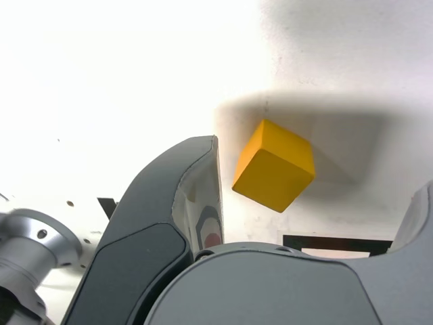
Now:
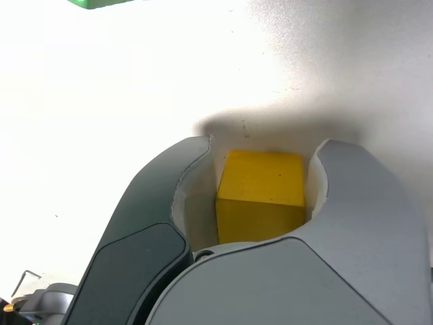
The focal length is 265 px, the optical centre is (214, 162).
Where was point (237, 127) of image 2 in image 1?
[263, 107]
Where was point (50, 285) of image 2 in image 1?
[15, 210]
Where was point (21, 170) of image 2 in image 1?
[43, 90]
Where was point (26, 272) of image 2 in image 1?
out of view
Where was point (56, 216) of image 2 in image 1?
[59, 142]
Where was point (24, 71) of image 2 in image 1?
out of view
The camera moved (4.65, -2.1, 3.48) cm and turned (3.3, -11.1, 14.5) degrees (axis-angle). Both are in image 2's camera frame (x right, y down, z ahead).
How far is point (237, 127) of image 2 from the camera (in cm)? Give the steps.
In image 1: (263, 107)
Lens distortion: small
Without the rotation = (263, 107) rotated by (-3.3, 11.1, -14.5) degrees = (303, 103)
Disparity in x = 303 - 237 = 66 px
Pixels from centre = 303 - 214 = 89 px
Depth = (focal length × move right - pixels from centre × move ahead) / disparity = (265 × 4.65 - 89 × 3.48) / 66 = (1232.25 - 309.72) / 66 = 922.53 / 66 = 14.0 cm
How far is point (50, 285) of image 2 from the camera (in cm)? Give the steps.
In image 1: (15, 210)
Lens distortion: small
Without the rotation = (15, 210) rotated by (-3.3, 11.1, -14.5) degrees = (101, 258)
Disparity in x = 101 - 50 = 51 px
Pixels from centre = 101 - 214 = -113 px
Depth = (focal length × move right - pixels from centre × move ahead) / disparity = (265 × 4.65 - (-113) × 3.48) / 51 = (1232.25 - (-393.24)) / 51 = 1625.49 / 51 = 31.9 cm
